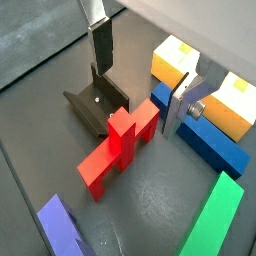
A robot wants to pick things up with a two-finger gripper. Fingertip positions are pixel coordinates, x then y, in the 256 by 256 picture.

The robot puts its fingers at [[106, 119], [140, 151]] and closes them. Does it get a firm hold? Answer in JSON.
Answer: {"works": true}

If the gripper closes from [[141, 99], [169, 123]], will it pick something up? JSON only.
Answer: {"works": false, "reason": "slips"}

